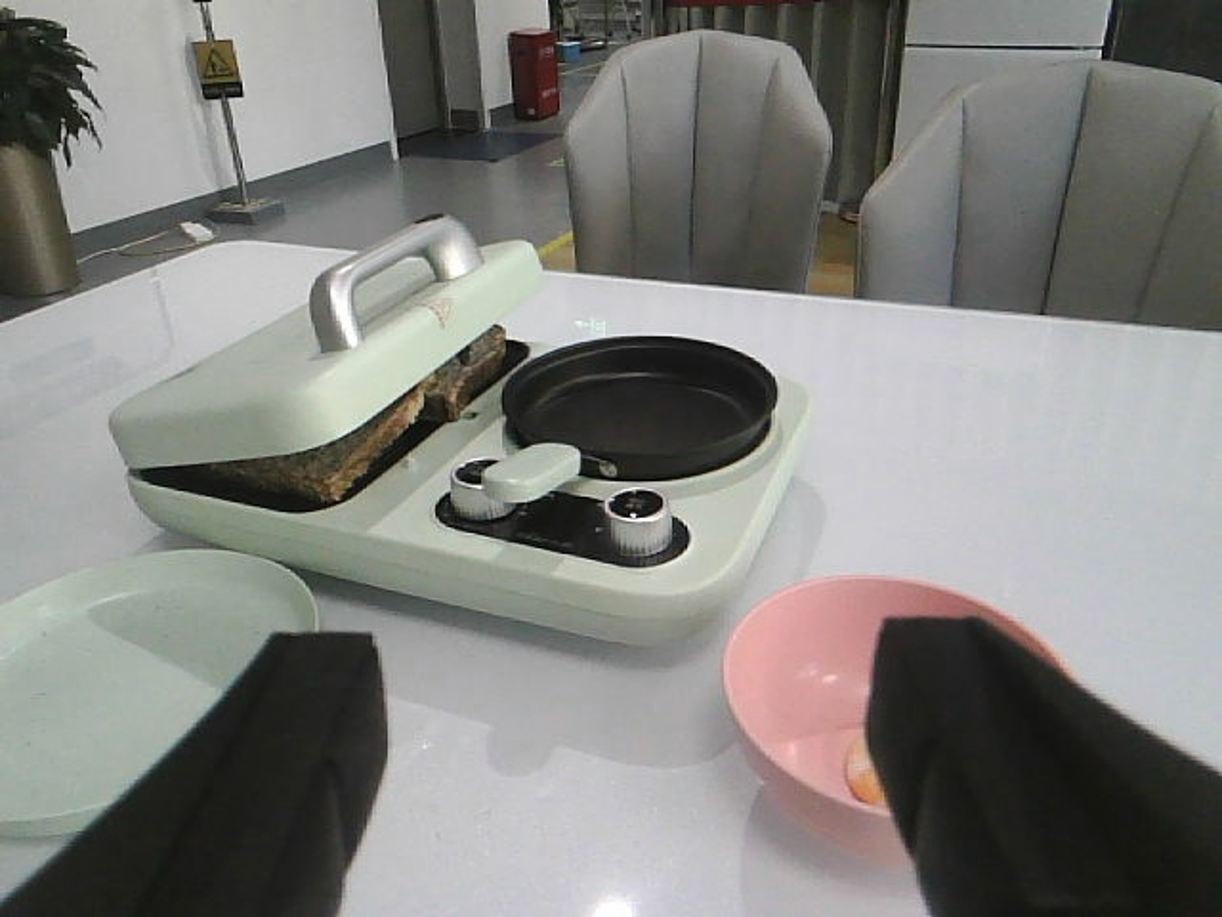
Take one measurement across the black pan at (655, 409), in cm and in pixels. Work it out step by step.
Physical size: about 15.6 cm
Edges: (503, 407), (772, 407)
Size in the image = 772 - 503 = 269 px
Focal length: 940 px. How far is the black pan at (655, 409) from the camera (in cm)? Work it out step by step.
Distance from the camera = focal length * physical size / size in the image = 940 * 15.6 / 269 = 54.5 cm
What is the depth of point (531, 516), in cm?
46.8
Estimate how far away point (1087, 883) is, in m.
0.068
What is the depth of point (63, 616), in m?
0.499
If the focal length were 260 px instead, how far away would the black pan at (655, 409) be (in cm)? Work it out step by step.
Distance from the camera = focal length * physical size / size in the image = 260 * 15.6 / 269 = 15.1 cm
